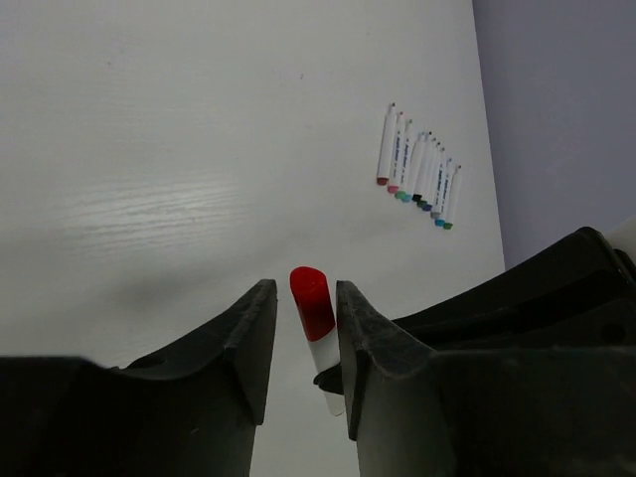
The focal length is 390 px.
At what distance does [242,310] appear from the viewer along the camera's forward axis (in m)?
0.108

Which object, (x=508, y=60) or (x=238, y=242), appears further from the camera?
(x=508, y=60)

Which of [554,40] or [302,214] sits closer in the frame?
[302,214]

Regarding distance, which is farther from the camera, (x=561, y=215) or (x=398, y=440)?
(x=561, y=215)

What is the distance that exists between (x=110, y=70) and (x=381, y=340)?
0.274m

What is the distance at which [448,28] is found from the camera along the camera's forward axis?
61.3 centimetres

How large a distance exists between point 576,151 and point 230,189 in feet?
2.020

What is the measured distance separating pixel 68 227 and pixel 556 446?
27.7 cm

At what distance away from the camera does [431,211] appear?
545mm

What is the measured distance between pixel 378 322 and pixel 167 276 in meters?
0.225

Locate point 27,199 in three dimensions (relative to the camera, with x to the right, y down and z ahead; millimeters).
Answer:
(-173, -27, 227)

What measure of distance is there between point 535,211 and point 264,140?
575 mm

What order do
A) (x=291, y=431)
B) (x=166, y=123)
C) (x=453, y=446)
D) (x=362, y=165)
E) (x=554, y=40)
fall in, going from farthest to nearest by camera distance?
1. (x=554, y=40)
2. (x=362, y=165)
3. (x=291, y=431)
4. (x=166, y=123)
5. (x=453, y=446)

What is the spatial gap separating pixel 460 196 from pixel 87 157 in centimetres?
52.1

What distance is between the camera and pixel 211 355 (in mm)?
77

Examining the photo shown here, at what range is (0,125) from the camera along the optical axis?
22.0 centimetres

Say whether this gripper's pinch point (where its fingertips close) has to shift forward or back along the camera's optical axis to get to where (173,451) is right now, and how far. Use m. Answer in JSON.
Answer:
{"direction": "back", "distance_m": 0.095}

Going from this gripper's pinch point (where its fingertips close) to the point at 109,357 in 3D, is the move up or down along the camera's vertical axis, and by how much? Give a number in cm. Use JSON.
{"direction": "down", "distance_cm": 5.8}

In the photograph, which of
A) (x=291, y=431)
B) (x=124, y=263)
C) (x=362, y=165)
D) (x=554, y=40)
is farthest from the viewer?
(x=554, y=40)

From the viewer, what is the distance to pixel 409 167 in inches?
19.98

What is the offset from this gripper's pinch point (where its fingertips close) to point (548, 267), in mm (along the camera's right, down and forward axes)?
(99, -7, 8)

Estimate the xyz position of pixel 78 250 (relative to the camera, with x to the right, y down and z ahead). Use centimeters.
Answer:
(-15.4, 0.4, 24.4)

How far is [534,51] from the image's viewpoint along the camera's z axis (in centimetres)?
66.7

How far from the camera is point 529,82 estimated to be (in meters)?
0.682

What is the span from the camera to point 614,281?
5.70 inches

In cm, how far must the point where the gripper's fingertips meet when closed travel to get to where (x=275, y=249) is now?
20.8

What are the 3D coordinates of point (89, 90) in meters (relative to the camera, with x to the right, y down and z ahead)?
(-0.152, -0.101, 0.253)
